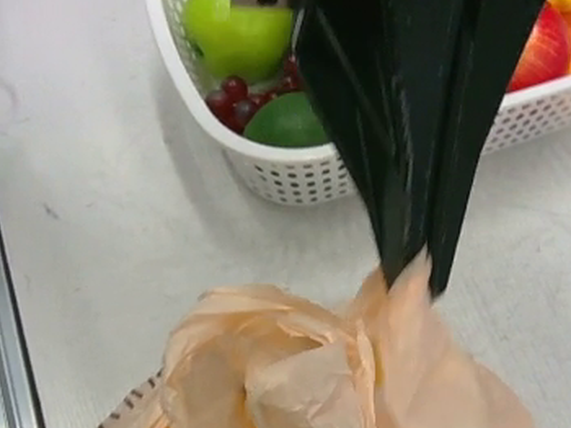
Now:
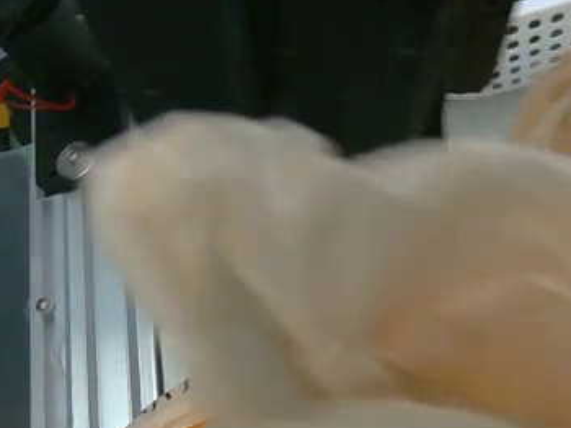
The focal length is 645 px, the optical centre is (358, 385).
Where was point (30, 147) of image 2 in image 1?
out of view
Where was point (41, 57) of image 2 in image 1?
out of view
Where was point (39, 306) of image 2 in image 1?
out of view
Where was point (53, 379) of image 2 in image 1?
out of view
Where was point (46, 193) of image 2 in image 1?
out of view
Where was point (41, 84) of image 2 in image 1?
out of view
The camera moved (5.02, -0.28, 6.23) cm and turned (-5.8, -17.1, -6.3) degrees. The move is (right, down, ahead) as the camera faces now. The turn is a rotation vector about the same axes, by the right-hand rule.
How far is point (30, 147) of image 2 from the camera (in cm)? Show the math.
Match in image 1: out of view, so can't triangulate
Depth by eye ≈ 46.9 cm
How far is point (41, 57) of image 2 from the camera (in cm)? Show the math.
Match in image 1: out of view, so can't triangulate
Depth by eye ≈ 42.8 cm
